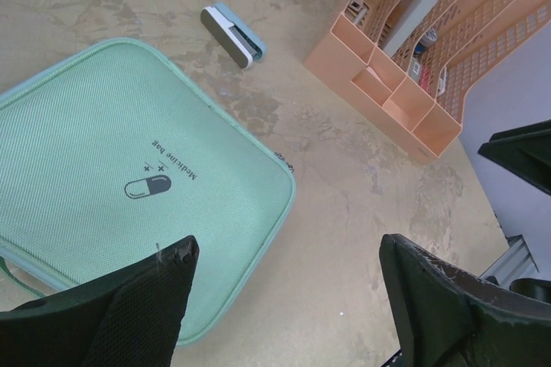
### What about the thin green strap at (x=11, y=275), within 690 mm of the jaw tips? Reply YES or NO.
YES.

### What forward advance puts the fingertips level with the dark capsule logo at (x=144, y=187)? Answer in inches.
4.7 in ahead.

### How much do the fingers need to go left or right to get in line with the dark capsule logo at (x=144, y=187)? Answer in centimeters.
Best guess: 14.5 cm to the left.

